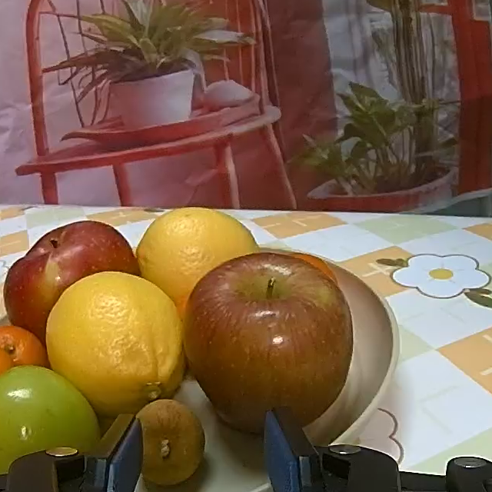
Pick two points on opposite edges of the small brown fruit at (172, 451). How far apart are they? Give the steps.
True size ~ 3.0 cm
Edge pixels: (168, 399), (176, 485)
Apparent size = sqrt((176 - 168)**2 + (485 - 399)**2) = 86 px
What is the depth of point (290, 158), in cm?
101.4
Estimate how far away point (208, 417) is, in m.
0.22
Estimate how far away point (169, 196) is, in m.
0.98
